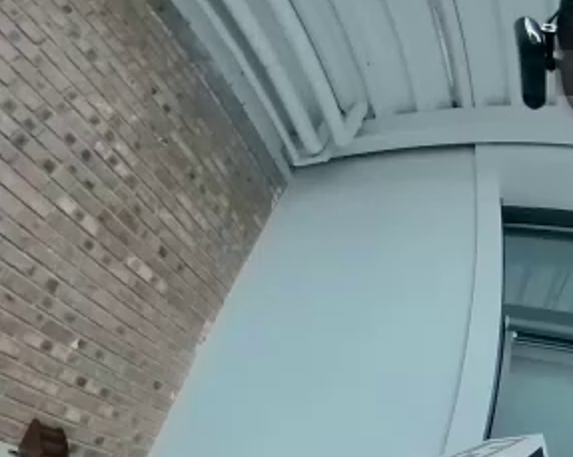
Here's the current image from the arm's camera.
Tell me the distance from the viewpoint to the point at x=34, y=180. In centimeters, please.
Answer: 78.6 centimeters
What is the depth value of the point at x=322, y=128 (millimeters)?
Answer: 1684 millimeters
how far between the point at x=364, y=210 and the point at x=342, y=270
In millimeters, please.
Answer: 379 millimeters
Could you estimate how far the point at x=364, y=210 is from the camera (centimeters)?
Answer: 152.6 centimeters
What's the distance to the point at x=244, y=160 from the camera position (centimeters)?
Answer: 165.3 centimeters
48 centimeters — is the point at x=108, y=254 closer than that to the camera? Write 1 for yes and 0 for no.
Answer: 0
